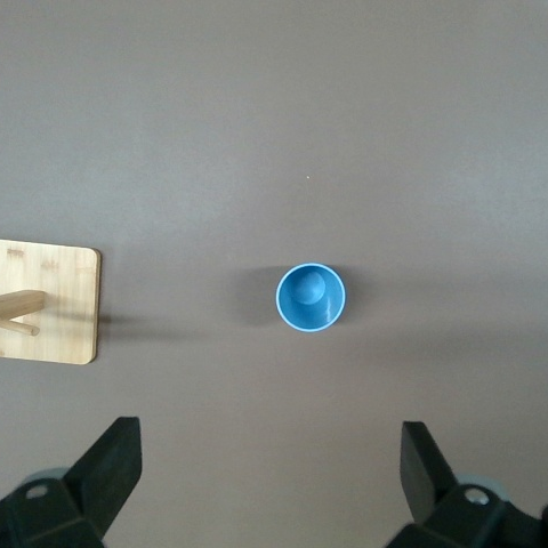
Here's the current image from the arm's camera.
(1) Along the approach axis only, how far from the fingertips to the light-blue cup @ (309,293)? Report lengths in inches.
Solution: Approximately 17.4in.
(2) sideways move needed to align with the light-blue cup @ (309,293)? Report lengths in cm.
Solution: 2.4cm to the right, roughly.
